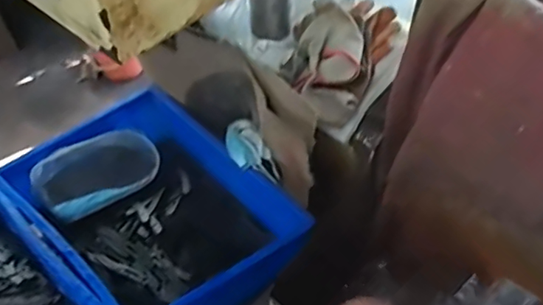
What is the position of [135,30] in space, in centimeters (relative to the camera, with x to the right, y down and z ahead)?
(-14.3, -12.8, 58.0)

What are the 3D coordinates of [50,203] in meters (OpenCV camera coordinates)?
(-0.351, 0.084, 0.865)

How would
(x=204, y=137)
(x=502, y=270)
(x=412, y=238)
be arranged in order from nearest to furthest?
(x=502, y=270), (x=412, y=238), (x=204, y=137)

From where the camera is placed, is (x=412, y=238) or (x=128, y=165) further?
(x=128, y=165)

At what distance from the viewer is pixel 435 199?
0.608 metres

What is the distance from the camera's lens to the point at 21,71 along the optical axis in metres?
2.166

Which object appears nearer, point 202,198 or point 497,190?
point 497,190

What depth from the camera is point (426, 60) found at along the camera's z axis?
61.0 cm

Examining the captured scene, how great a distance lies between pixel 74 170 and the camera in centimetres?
88.3

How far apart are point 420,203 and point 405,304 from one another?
0.235 m

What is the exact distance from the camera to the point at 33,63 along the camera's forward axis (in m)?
2.183

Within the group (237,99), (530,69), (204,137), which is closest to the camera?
(530,69)

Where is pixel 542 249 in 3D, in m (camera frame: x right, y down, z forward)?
(0.293, 0.104, 0.531)

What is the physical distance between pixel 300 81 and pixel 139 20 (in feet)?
0.810

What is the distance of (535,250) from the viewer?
0.537 meters

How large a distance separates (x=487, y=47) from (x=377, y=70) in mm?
215

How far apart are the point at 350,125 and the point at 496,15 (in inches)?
9.16

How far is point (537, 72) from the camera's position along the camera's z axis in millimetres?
511

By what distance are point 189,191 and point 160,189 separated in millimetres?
50

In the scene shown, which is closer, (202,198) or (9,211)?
(9,211)

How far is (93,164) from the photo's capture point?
2.943 feet

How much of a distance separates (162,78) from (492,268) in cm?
70.1

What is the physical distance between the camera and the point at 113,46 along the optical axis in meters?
0.573
